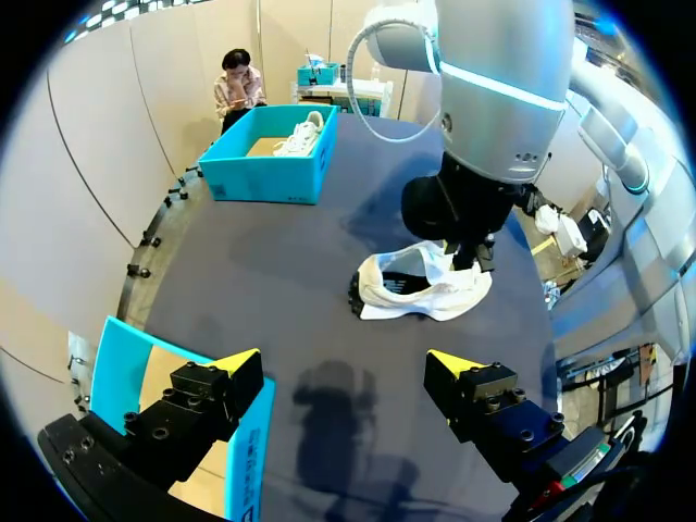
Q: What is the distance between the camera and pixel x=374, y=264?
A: 34.3 cm
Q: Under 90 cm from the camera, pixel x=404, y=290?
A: yes
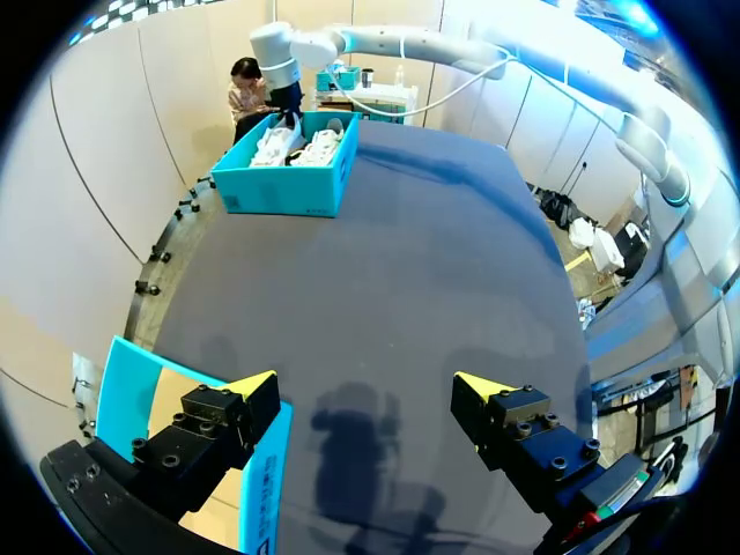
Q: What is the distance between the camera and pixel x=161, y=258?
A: 136.8 cm
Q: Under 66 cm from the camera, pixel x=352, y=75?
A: no
